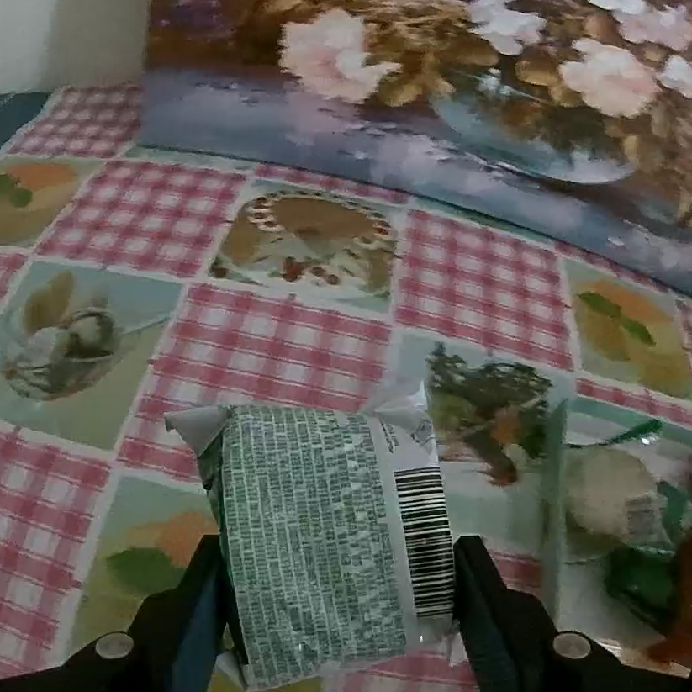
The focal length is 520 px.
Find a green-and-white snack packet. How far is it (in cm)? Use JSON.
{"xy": [331, 537], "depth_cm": 10.4}
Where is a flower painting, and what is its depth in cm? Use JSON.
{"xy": [508, 50], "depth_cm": 28.3}
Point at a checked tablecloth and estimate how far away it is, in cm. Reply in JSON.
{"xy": [3, 512], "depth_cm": 21.2}
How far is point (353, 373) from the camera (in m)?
0.282
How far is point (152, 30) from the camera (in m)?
0.300
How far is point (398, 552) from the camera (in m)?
0.105
